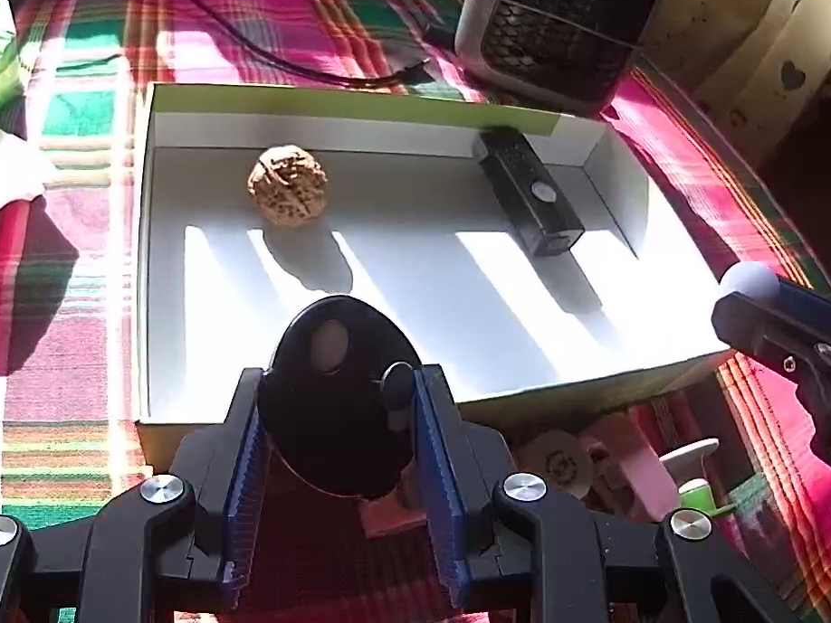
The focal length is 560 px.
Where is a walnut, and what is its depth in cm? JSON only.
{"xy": [286, 182], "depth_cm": 20.8}
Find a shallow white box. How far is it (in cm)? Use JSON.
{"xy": [583, 333], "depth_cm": 22.2}
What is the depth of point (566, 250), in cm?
24.3
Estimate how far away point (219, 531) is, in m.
0.070
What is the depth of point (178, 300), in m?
0.189
